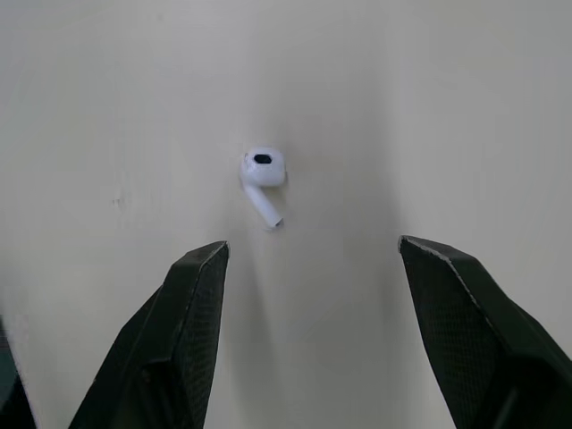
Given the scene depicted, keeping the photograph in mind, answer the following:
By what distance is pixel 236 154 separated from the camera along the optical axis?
126mm

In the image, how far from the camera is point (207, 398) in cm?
7.8

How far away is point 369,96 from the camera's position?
0.412 feet

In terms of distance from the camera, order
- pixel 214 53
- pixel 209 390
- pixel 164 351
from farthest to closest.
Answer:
pixel 214 53 > pixel 209 390 > pixel 164 351

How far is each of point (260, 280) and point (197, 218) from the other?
0.03 m

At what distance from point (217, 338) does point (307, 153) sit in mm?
72

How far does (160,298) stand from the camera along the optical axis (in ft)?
0.23

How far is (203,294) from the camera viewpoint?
0.07m

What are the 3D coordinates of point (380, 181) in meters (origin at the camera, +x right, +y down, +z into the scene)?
(0.035, -0.013, 0.132)

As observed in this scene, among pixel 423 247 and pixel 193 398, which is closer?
pixel 193 398

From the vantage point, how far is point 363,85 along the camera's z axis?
12.5 cm

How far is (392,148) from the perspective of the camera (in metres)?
0.13

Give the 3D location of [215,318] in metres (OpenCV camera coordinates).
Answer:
(-0.018, 0.026, 0.087)

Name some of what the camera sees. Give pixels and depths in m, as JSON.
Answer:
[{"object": "loose earbud", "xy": [263, 179], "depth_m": 0.124}]

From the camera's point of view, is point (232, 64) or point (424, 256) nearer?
point (424, 256)

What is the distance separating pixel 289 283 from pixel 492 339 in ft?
0.27

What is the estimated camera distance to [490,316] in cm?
6.1
